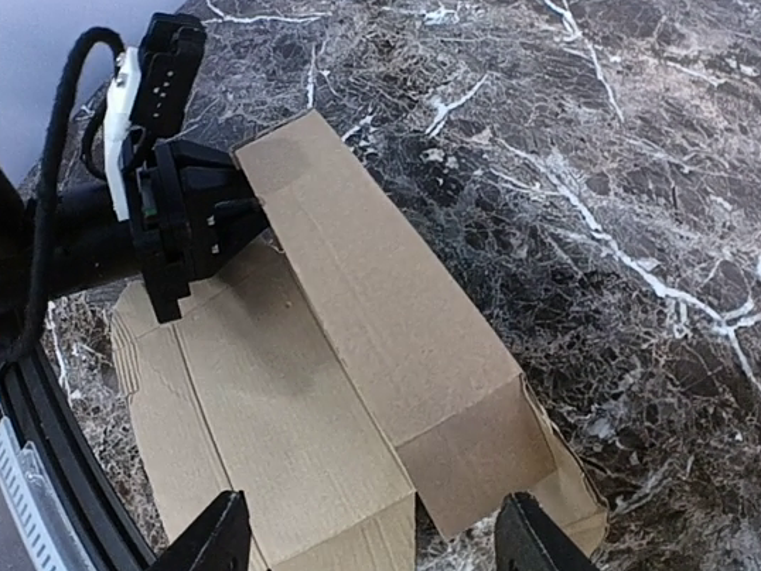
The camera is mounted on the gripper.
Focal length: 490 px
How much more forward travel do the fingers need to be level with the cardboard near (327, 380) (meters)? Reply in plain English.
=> For the fingertips to be even with the cardboard near (327, 380), the arm must advance 0.137 meters.
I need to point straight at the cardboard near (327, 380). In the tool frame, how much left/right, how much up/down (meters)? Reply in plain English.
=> To line the gripper up with the cardboard near (327, 380) in its own frame, it should move 0.025 meters left and 0.070 meters down.
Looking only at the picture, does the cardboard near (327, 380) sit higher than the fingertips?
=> Yes.
